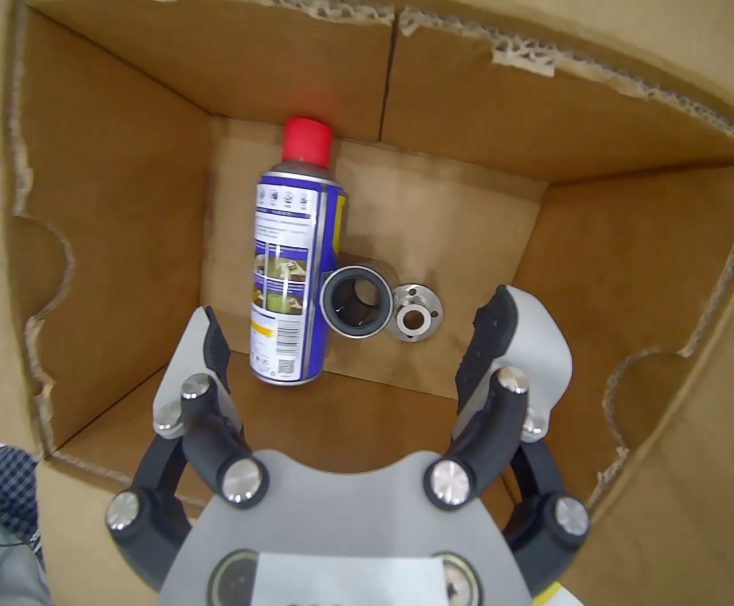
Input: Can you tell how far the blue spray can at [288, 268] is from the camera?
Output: 18 centimeters.
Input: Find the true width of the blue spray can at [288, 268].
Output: 6 centimeters.
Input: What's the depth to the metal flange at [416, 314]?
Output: 24 centimeters.
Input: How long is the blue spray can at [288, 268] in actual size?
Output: 19 centimeters.
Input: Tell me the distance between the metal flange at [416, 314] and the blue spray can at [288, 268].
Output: 12 centimeters.
